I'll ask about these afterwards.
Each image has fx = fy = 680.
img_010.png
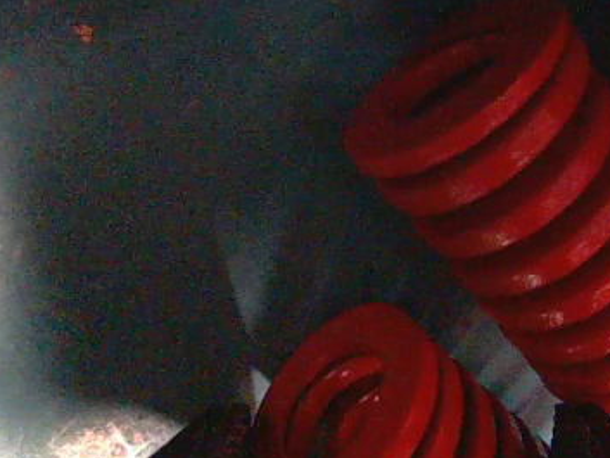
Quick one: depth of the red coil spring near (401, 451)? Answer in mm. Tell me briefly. Maybe 77 mm.
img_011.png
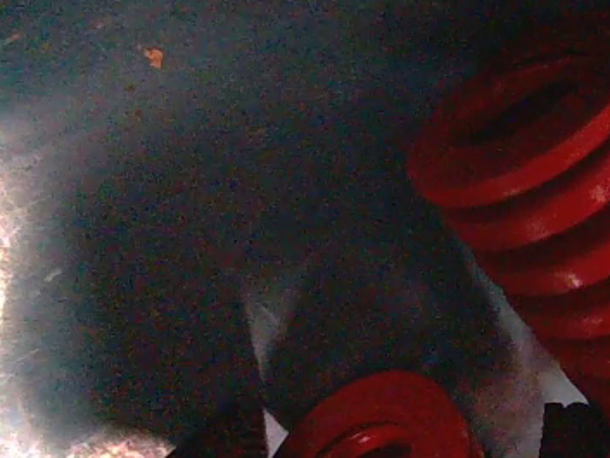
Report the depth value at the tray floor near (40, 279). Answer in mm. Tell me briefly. Around 85 mm.
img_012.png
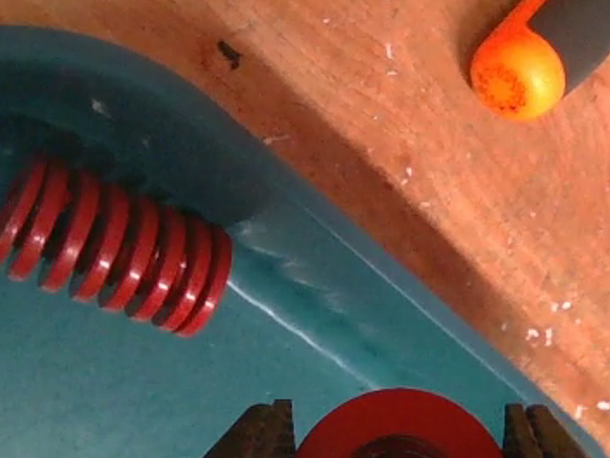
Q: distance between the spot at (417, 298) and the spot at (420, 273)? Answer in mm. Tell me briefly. Roughly 85 mm.
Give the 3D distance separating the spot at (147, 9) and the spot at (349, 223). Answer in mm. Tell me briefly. Best guess: 90 mm.
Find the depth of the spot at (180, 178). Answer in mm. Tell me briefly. I'd say 160 mm.
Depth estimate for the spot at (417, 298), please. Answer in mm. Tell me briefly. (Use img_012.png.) The camera is 157 mm from the spot at (417, 298).
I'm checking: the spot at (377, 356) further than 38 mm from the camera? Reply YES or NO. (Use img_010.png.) YES
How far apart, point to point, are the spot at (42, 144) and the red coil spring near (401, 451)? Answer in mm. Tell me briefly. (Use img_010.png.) Around 55 mm.
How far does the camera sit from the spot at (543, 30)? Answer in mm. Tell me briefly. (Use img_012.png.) Maybe 217 mm.
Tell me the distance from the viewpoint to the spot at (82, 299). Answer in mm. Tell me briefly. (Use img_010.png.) 92 mm.
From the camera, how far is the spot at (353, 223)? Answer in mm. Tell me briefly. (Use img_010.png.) The camera is 96 mm from the spot at (353, 223).
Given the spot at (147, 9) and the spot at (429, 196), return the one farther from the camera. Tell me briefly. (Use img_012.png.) The spot at (429, 196) is deeper.
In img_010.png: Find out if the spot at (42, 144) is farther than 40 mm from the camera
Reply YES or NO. YES
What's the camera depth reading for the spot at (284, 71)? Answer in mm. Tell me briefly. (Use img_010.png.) I'd estimate 86 mm.
